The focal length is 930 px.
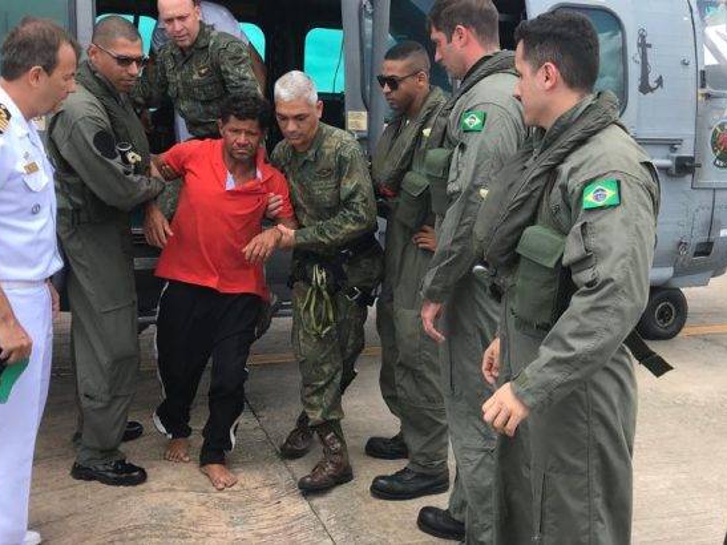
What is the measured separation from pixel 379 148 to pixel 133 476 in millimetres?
1762

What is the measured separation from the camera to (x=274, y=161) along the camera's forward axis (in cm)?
411

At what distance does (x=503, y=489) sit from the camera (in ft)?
9.16

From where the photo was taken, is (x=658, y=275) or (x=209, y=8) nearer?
(x=209, y=8)

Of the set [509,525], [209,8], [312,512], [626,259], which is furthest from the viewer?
[209,8]

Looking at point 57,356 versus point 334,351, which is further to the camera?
point 57,356

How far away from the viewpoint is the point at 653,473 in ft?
13.8

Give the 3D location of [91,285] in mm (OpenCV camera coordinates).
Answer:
(-1097, 51, 3818)

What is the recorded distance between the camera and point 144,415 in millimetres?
4914

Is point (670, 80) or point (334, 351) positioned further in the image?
point (670, 80)

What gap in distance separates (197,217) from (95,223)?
402 mm

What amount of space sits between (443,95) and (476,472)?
1585mm

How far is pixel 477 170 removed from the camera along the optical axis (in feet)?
10.2

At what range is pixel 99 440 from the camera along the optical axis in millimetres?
3973

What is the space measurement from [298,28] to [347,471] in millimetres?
4320

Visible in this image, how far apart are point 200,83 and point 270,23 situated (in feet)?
10.00

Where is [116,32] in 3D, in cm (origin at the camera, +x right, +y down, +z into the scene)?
(-97, -94, 371)

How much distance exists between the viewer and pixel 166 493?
3.90 m

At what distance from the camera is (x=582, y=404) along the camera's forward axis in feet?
7.89

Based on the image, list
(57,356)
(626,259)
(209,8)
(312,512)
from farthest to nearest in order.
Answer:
(57,356) > (209,8) > (312,512) > (626,259)

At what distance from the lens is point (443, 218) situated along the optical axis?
3.57m

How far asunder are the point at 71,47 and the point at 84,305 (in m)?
1.21

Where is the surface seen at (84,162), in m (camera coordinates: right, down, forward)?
(-1.06, -0.42, 3.61)
